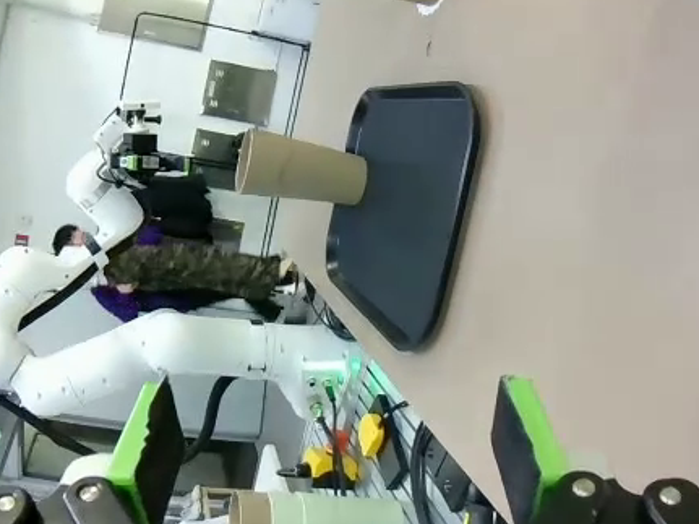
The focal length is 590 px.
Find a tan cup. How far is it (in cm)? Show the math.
Position in the image: (284, 167)
Edge pixels: (295, 198), (309, 143)
Span in pixels = √((309 − 295)² + (198 − 143)²) = 57 px
Real span ≈ 7.1 cm
Depth = focal length × real span ÷ span in pixels = 590 × 7.1 ÷ 57 = 73.5 cm
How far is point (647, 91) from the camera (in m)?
0.31
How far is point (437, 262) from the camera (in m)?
0.54
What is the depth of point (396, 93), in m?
0.68
